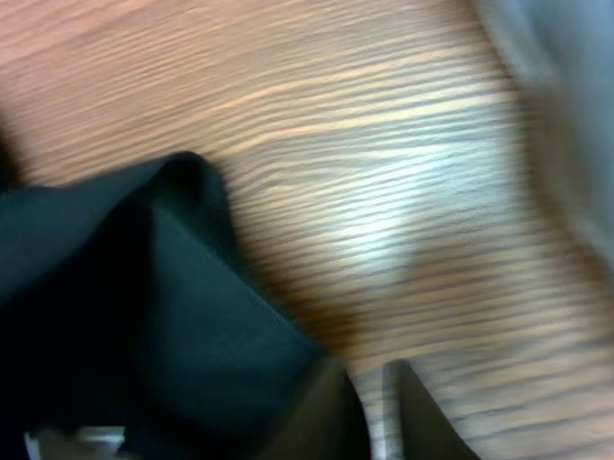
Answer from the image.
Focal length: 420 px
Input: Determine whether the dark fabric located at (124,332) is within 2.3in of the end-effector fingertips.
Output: no
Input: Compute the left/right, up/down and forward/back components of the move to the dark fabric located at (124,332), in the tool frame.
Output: left 4.3in / down 1.9in / forward 3.1in
